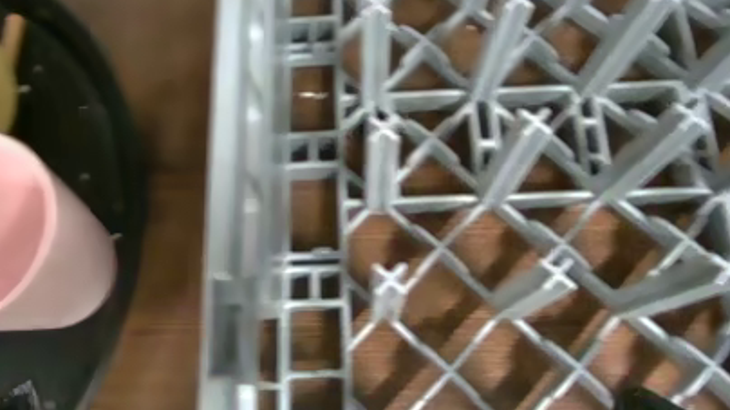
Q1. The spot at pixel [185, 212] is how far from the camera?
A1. It's about 0.292 meters away.

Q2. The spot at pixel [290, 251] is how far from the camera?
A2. It's about 0.272 meters away.

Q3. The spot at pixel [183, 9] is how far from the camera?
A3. It's about 0.327 meters away.

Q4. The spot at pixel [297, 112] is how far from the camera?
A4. It's about 0.302 meters away.

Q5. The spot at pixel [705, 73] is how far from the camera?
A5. It's about 0.283 meters away.

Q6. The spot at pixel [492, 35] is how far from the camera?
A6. It's about 0.245 meters away.

